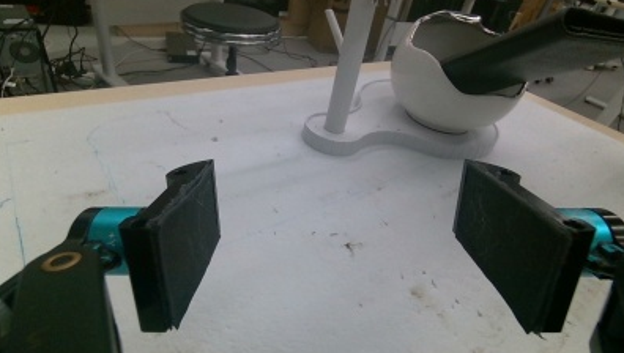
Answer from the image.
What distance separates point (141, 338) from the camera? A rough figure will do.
roughly 16 centimetres
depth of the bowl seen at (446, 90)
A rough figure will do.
roughly 31 centimetres
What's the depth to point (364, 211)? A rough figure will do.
roughly 26 centimetres
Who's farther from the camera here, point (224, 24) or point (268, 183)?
point (224, 24)
